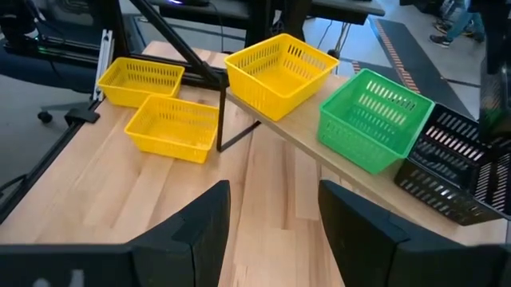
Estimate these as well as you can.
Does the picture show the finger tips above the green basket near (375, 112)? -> No.
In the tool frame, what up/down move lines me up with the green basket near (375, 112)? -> The TCP, moving up or down in the end effector's frame to center on the green basket near (375, 112), needs to go 4.0 centimetres down.
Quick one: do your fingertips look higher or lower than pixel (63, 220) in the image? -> In the image, the fingertips appear higher than pixel (63, 220).
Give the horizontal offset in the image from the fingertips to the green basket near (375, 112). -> Roughly 18.6 centimetres to the right for the green basket near (375, 112).
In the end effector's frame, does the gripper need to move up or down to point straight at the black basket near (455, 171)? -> To aim directly at the black basket near (455, 171), the end effector must shift, in its own frame, down.
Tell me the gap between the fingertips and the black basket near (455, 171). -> That's about 40.3 centimetres.
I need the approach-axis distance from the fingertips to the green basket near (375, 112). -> I'd say 30.8 centimetres.
